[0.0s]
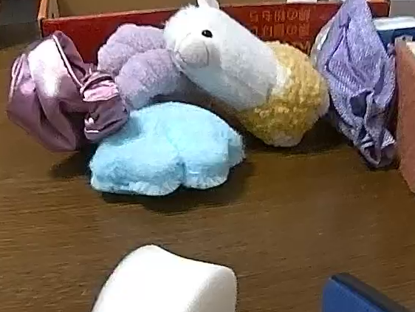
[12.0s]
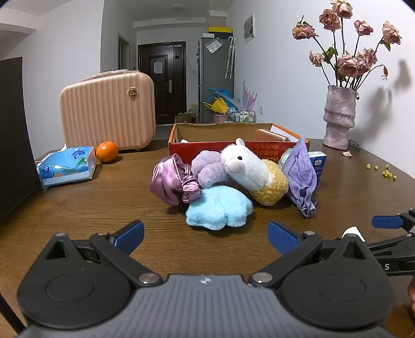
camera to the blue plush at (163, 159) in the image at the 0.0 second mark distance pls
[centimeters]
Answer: Approximately 31.1 cm.
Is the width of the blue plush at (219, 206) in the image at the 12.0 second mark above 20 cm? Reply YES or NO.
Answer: NO.
